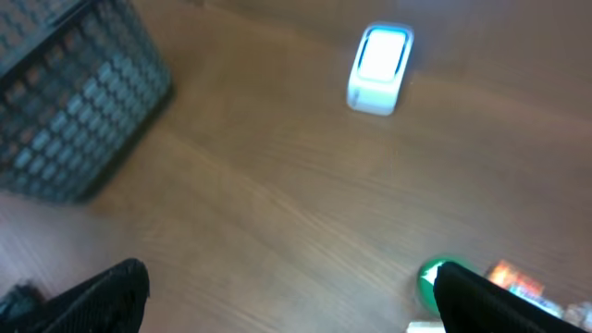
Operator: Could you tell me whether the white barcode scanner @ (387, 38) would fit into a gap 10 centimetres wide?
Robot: yes
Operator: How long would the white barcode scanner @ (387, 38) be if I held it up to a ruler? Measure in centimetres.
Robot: The true length of the white barcode scanner @ (387, 38), not its pixel size, is 16.1 centimetres.
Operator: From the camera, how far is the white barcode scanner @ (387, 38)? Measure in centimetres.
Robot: The camera sees the white barcode scanner @ (387, 38) at a depth of 53.1 centimetres.
